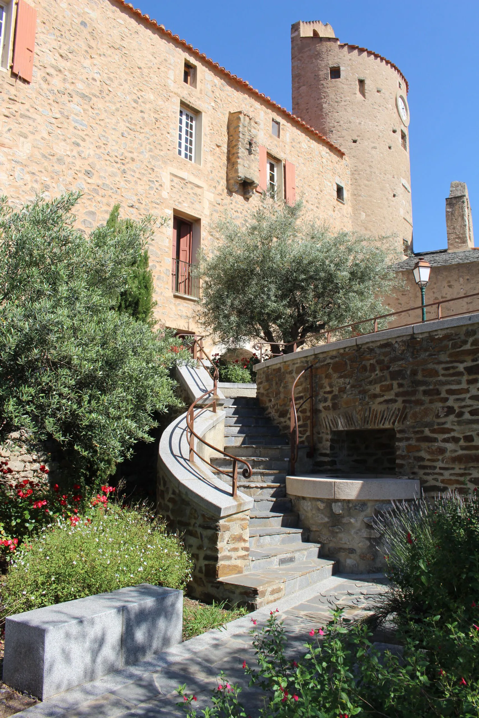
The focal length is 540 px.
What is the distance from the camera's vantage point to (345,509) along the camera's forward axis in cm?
647

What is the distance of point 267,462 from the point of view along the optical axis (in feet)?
25.9

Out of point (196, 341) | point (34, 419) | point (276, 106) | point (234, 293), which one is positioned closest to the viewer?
point (34, 419)

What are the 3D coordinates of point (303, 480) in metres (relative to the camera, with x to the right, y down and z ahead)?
(0.82, 1.56, 6.86)

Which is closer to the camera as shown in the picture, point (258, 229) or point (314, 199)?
point (258, 229)

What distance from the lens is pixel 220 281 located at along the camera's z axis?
13.1 meters

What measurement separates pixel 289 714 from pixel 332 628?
749 millimetres

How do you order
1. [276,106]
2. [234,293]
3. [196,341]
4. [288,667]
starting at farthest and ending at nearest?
1. [276,106]
2. [234,293]
3. [196,341]
4. [288,667]

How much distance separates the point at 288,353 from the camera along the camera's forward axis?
12.1 m

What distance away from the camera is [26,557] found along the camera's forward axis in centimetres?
467

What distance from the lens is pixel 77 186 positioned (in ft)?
40.1

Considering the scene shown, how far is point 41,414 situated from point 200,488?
188 cm

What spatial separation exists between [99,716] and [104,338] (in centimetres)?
324

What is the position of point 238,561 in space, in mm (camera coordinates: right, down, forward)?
(-6, 2092, 5516)

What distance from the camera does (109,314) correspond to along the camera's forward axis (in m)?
5.62

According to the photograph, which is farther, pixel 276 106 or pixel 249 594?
pixel 276 106

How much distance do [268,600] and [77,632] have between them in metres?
2.22

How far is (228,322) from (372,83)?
53.4ft

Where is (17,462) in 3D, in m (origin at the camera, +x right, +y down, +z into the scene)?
(-3.49, 1.63, 8.44)

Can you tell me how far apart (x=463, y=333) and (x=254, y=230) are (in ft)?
24.8

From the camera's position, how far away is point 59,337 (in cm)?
487

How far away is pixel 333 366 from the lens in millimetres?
8062

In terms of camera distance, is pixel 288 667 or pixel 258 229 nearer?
pixel 288 667
